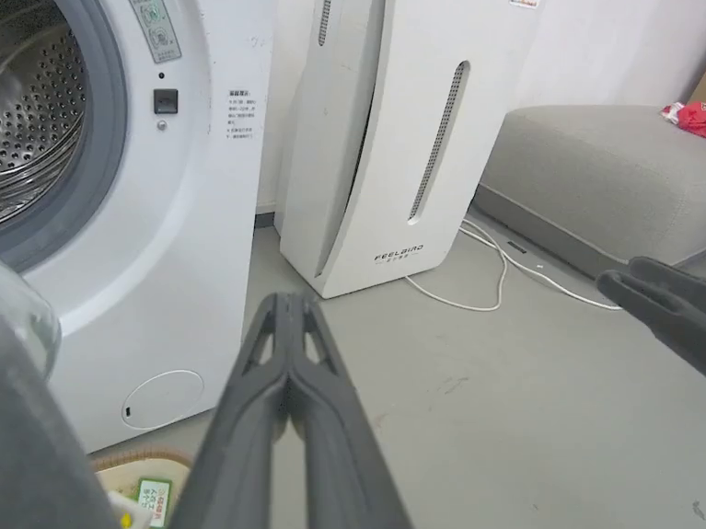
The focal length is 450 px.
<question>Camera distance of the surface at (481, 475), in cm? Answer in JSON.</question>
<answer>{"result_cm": 70.8}</answer>
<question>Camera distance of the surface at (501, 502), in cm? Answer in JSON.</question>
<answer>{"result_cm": 67.6}</answer>
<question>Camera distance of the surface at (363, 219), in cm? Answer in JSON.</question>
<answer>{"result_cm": 87.2}</answer>
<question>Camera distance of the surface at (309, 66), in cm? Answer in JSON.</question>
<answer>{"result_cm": 82.7}</answer>
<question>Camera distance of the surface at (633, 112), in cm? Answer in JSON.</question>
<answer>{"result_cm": 150.0}</answer>
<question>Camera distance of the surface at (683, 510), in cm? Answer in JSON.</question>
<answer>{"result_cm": 74.1}</answer>
